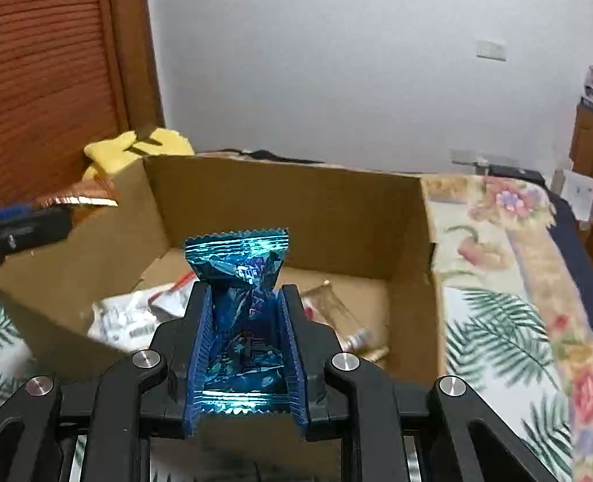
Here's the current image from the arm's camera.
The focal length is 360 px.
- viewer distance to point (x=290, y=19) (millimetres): 1622
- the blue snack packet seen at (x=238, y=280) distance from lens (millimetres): 117
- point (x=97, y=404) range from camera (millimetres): 62
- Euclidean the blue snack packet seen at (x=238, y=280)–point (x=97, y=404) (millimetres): 63
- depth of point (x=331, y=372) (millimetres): 81
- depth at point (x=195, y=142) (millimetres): 2205
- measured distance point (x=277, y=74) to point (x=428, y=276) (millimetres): 1865
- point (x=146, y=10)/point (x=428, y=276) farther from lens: point (x=146, y=10)
